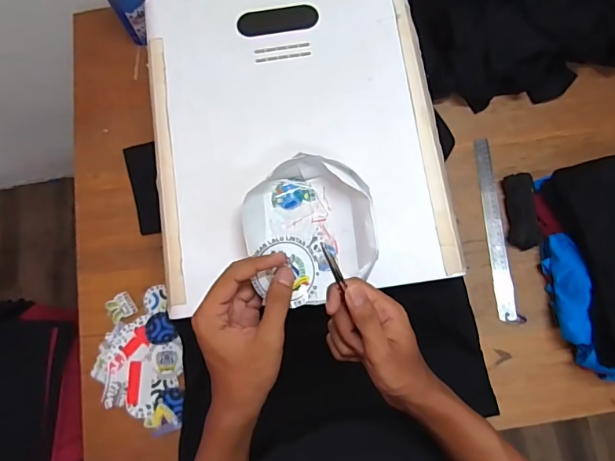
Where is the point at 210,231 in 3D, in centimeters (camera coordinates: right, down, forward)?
(-13.3, 0.2, 61.3)

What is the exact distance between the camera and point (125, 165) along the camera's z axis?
80.7cm

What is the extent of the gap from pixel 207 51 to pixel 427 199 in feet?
1.286

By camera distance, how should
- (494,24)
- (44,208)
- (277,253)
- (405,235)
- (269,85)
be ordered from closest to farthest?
1. (277,253)
2. (405,235)
3. (269,85)
4. (494,24)
5. (44,208)

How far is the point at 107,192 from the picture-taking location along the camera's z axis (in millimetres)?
787

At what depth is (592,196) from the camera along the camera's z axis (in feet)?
2.291

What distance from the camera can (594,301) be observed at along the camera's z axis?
0.656 metres

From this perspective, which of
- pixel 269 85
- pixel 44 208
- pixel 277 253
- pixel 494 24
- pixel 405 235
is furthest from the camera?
pixel 44 208

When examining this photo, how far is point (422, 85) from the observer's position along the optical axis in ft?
2.123

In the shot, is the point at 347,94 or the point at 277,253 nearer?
the point at 277,253

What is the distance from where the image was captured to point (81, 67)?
0.880 m

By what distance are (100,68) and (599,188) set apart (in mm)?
923

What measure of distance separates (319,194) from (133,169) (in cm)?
39.1

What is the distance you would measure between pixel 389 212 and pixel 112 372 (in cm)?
50.6

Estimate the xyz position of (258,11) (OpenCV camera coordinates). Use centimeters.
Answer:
(-7.4, -33.2, 68.5)

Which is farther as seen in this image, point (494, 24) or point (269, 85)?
point (494, 24)

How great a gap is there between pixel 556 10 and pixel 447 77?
0.198m

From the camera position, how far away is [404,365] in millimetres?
382

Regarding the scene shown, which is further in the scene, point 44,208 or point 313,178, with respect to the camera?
point 44,208

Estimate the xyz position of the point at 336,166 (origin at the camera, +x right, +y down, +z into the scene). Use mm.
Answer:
(39, -83, 575)

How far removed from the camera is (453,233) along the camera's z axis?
59.3 cm

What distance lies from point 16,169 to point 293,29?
159.1 centimetres

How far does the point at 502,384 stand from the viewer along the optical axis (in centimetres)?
69.1
